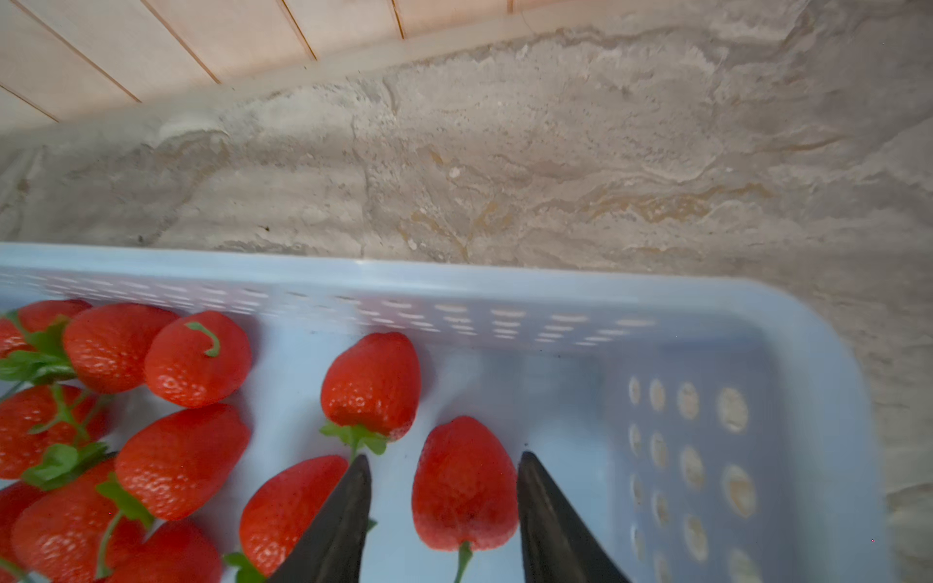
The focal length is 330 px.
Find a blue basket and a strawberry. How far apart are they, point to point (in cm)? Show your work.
Blue basket: pixel (682, 393), depth ≈ 9.0 cm
Strawberry: pixel (464, 494), depth ≈ 10.6 cm
Difference in the image plane ≈ 6.9 cm
Depth difference = 10.6 - 9.0 = 1.6 cm
Straight-line distance = √(difference in the image plane² + depth difference²) = √(6.9² + 1.6²) = 7.1 cm
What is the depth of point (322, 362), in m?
0.158
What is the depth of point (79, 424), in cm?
14.6
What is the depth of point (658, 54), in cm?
16.6
